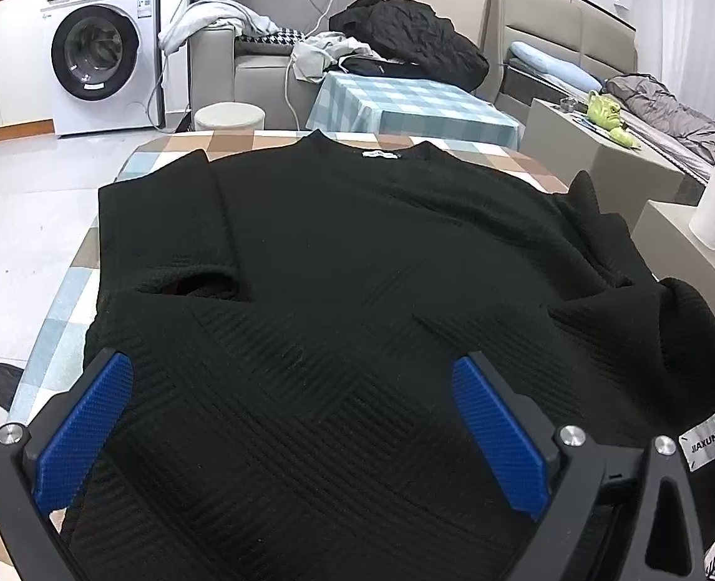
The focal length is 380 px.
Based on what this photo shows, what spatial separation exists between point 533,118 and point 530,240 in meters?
1.00

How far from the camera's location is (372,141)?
29.13 inches

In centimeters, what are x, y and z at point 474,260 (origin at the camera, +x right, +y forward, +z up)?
(15.4, 48.2, 3.6)

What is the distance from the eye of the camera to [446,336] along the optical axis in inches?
13.94

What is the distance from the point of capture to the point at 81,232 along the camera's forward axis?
1192 mm

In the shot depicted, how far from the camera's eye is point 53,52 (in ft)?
4.31

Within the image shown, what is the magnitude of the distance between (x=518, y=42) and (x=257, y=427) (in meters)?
3.40

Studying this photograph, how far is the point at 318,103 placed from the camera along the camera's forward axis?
1806 mm

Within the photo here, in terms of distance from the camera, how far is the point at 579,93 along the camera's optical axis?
6.736 ft

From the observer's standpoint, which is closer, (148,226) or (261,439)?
(261,439)

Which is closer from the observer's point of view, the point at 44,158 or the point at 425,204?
the point at 425,204

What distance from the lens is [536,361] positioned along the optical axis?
0.34m

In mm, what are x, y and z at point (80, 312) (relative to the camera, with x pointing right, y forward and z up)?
(-260, 294, -29)

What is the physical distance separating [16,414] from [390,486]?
28.8 centimetres

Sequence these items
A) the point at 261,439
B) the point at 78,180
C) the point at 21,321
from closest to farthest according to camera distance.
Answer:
1. the point at 261,439
2. the point at 21,321
3. the point at 78,180

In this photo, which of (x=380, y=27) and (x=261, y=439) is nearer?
(x=261, y=439)

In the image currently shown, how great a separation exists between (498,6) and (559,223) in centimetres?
291.4

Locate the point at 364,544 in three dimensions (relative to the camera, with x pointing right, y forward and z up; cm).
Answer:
(1.1, 19.7, -15.7)

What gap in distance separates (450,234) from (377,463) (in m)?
0.35

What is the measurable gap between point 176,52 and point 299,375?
2190mm

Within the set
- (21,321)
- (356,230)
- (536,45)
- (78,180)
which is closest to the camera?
(356,230)

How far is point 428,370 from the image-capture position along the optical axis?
31.7 cm

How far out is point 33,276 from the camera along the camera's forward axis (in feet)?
3.22
